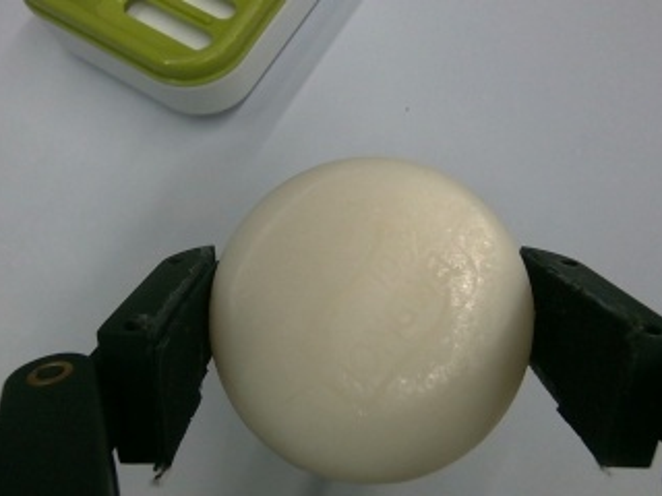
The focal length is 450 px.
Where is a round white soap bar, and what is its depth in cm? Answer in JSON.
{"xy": [373, 304], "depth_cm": 7.9}
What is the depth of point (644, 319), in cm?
6.8
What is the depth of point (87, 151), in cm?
17.9
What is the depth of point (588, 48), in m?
0.193
